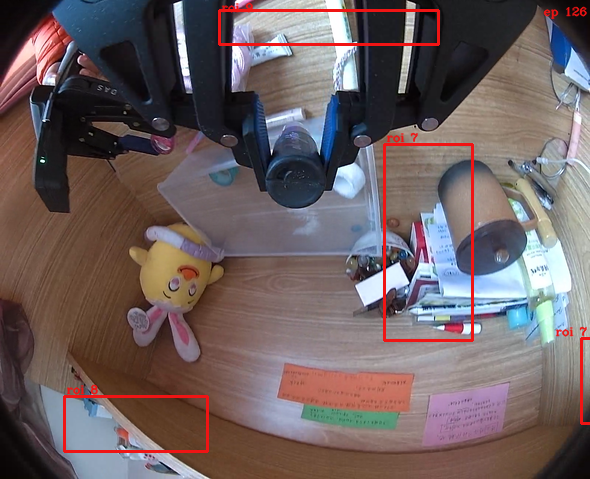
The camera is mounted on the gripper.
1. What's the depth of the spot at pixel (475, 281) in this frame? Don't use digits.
nineteen centimetres
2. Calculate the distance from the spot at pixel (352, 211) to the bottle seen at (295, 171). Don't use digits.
twenty-four centimetres
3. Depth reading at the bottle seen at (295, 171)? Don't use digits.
ten centimetres
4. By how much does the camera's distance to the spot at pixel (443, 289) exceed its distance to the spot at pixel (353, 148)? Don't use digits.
eleven centimetres
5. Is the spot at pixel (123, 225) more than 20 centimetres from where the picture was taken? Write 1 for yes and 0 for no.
1
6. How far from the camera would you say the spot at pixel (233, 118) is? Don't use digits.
seven centimetres
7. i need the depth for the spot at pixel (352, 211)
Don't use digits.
thirty-two centimetres
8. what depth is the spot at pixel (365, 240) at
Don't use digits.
twenty-nine centimetres
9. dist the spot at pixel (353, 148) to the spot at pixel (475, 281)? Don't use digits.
twenty-two centimetres
